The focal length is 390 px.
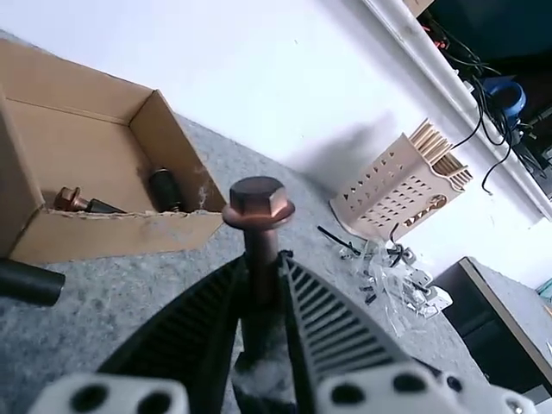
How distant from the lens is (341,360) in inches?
3.43

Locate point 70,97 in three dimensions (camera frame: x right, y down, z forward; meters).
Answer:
(-0.165, -0.087, 0.313)

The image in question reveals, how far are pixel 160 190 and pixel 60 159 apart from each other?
0.252 ft

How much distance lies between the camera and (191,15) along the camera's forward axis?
402 millimetres

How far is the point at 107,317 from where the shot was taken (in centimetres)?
22.0

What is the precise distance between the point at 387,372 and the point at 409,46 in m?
0.515

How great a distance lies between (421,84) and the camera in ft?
1.846

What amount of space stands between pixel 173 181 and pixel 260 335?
242mm

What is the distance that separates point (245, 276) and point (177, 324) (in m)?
0.028

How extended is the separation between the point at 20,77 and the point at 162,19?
167mm

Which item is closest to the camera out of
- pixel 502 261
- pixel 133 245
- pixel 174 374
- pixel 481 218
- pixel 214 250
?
pixel 174 374

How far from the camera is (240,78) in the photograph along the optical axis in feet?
1.543

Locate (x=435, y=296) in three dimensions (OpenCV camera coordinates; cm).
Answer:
(21.7, 12.1, 53.2)

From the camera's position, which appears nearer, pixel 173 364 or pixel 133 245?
pixel 173 364

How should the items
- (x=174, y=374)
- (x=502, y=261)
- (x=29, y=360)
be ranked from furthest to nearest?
(x=502, y=261), (x=29, y=360), (x=174, y=374)

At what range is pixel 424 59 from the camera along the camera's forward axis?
0.532 meters

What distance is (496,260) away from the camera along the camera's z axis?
1.055 meters

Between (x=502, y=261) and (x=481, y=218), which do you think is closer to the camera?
(x=481, y=218)

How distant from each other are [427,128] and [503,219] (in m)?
0.438

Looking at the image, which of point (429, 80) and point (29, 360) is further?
point (429, 80)

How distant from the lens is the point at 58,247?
0.217 metres

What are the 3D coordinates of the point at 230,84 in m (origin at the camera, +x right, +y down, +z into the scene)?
(-0.056, -0.148, 0.473)

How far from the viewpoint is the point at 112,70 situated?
0.416 m
